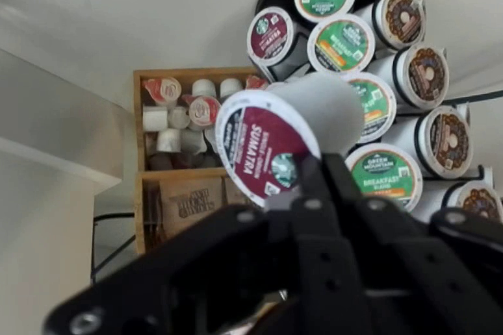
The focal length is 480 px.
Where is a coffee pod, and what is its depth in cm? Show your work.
Position in the image: (432, 136)
Edges: (408, 117), (470, 163)
Size in the image = √((470 - 408)² + (163 - 117)²) = 77 px
Actual size ≈ 5.0 cm
Depth = focal length × actual size / size in the image = 480 × 5.0 / 77 = 31.2 cm
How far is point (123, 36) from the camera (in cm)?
49.5
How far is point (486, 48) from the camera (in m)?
0.572
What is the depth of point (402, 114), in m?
0.355
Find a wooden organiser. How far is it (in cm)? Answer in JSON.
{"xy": [149, 178], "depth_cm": 47.0}
